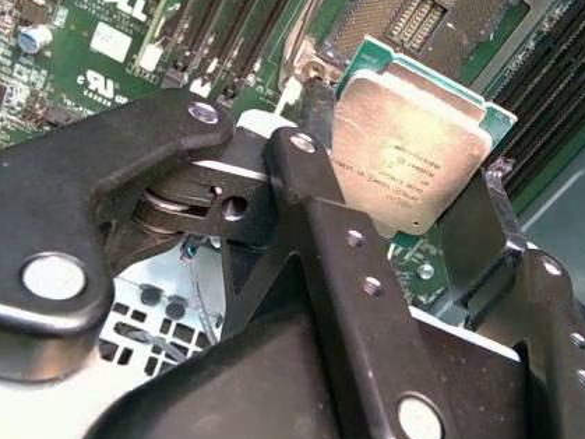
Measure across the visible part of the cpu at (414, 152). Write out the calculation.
True span: about 4.0 cm
Endpoints: (333, 108), (467, 181)
Span in the image = sqrt((467 - 333)^2 + (181 - 108)^2) = 153 px
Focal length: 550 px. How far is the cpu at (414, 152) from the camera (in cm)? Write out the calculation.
Depth = focal length * true span / span in the image = 550 * 4.0 / 153 = 14.4 cm
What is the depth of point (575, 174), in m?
0.23
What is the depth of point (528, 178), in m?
0.24
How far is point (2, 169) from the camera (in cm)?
6.9
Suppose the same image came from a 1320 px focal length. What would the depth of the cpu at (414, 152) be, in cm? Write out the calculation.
Depth = focal length * true span / span in the image = 1320 * 4.0 / 153 = 34.5 cm
